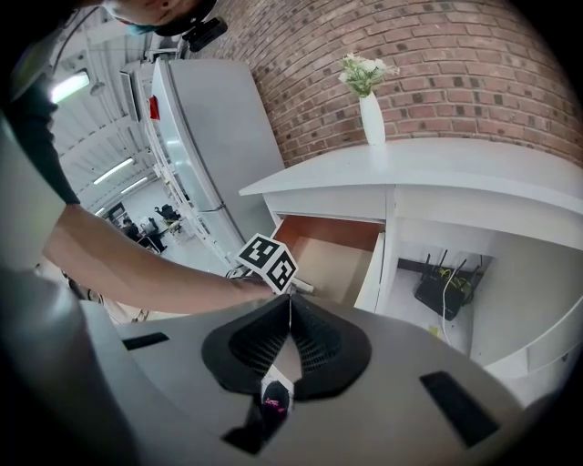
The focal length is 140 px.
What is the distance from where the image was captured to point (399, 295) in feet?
2.241

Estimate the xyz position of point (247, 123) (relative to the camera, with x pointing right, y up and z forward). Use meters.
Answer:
(-0.249, 0.600, 0.647)

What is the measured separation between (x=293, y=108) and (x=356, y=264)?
2.910 feet

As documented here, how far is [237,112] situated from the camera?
590 millimetres

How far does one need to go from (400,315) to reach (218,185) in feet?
3.983

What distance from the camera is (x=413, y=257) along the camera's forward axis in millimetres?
656

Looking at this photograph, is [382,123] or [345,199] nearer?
[345,199]

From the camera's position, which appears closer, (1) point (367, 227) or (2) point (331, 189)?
(2) point (331, 189)

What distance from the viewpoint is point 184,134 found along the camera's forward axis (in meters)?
0.437

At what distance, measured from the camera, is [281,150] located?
918 mm

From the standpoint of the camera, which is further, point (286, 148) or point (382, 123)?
point (286, 148)

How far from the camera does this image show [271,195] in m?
0.357

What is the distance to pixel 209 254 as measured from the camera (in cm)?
223.6

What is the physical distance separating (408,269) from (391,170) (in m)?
0.985

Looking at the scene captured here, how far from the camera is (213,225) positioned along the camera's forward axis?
79.8cm

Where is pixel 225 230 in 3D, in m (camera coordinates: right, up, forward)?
(-0.349, -0.006, 0.691)

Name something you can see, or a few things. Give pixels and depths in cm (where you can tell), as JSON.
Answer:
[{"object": "grey cabinet", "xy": [214, 127], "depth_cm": 52.8}, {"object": "router", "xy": [438, 291]}]

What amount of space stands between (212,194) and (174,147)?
0.372 metres
